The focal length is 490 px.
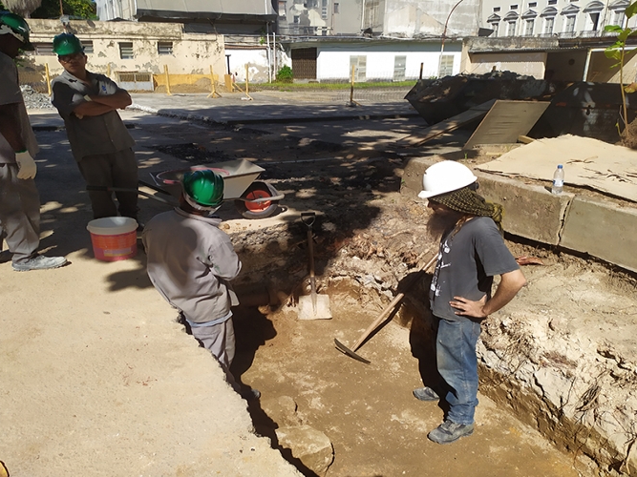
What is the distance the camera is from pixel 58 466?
1.93 meters

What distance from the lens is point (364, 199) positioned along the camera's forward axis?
589cm

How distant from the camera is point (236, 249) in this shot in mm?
4601

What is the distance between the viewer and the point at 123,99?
388 centimetres

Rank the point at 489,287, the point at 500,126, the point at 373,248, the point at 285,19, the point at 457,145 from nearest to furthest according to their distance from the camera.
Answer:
the point at 489,287, the point at 373,248, the point at 500,126, the point at 457,145, the point at 285,19

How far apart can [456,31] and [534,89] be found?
32025 mm

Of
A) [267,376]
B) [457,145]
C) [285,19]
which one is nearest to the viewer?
[267,376]

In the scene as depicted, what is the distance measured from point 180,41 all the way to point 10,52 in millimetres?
27299

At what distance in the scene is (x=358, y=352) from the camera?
14.5 ft

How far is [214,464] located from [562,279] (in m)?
3.38

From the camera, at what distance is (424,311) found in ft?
14.7

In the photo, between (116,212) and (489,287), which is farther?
(116,212)

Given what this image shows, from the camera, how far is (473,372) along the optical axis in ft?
9.98

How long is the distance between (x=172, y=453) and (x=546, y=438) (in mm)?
2616

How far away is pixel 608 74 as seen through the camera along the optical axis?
34.5 ft

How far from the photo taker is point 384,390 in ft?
13.0

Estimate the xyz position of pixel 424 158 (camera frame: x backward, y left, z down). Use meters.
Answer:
(-5.88, -1.25, -0.95)

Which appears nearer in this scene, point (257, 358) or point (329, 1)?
point (257, 358)

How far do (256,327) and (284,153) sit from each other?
17.0 feet

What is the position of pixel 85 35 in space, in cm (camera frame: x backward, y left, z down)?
(-2529, 1225, -1067)

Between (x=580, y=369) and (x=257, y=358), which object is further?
(x=257, y=358)

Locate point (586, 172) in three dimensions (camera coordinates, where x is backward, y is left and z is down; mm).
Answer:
(-4959, -2649, -656)

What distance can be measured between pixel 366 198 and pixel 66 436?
4.41m
